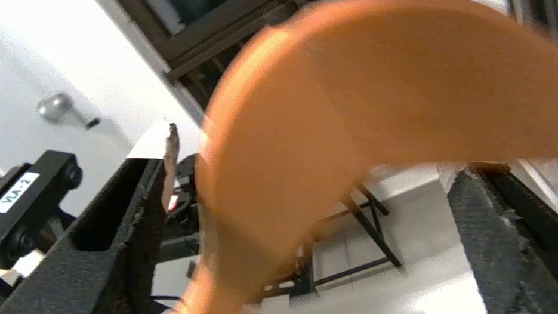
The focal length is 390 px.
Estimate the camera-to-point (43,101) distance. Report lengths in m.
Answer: In this image, the depth of point (43,101) is roughly 1.43 metres.
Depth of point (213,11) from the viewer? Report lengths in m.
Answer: The depth of point (213,11) is 1.69 metres.
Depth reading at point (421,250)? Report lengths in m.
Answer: Point (421,250) has a depth from the camera of 1.63 metres.
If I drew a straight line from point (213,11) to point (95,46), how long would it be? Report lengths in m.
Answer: The vector from point (213,11) to point (95,46) has a length of 0.52 metres.
